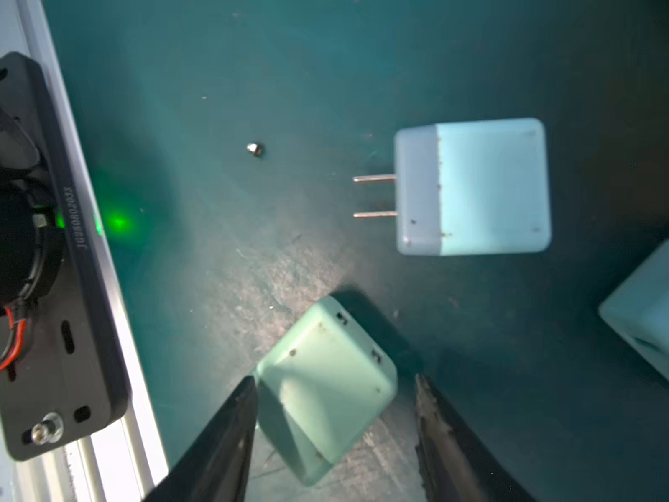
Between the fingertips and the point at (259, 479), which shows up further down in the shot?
the point at (259, 479)

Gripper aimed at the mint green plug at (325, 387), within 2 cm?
yes

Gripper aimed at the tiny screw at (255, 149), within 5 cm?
no

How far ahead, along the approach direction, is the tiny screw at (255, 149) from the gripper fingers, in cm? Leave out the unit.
7.5

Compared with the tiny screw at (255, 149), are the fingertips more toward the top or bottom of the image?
bottom

